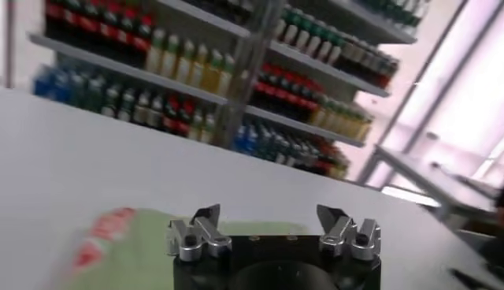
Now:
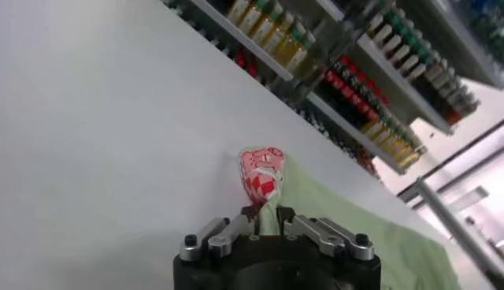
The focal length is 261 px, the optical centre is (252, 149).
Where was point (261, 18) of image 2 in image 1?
[178, 60]
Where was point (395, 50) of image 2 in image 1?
[307, 43]
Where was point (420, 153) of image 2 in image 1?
[370, 121]
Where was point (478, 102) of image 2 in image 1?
[397, 60]
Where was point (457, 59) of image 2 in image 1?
[365, 31]
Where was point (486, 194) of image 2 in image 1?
[436, 137]
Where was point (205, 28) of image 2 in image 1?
[132, 86]
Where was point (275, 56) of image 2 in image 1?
[204, 87]
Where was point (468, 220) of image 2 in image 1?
[433, 164]
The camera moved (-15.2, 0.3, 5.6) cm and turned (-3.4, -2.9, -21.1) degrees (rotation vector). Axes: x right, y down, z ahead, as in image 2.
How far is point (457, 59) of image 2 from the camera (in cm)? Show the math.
In image 1: (365, 31)
Lens distortion: small
Without the rotation = (365, 31) rotated by (3.4, 2.9, 21.1) degrees = (424, 63)
Disparity in x = 424 − 457 = -33 px
Pixels from centre = 424 − 252 = 172 px
Depth = (focal length × move right − pixels from centre × move ahead) / disparity = (261 × (-15.2) − 172 × 5.6) / (-33) = (-3967.2 − 963.2) / (-33) = -4930.4 / (-33) = 149.4 cm
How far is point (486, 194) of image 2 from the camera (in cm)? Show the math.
In image 1: (436, 137)
Lens distortion: small
Without the rotation = (436, 137) rotated by (3.4, 2.9, 21.1) degrees = (450, 193)
Disparity in x = 450 − 486 = -36 px
Pixels from centre = 450 − 252 = 198 px
Depth = (focal length × move right − pixels from centre × move ahead) / disparity = (261 × (-15.2) − 198 × 5.6) / (-36) = (-3967.2 − 1108.8) / (-36) = -5076 / (-36) = 141.0 cm
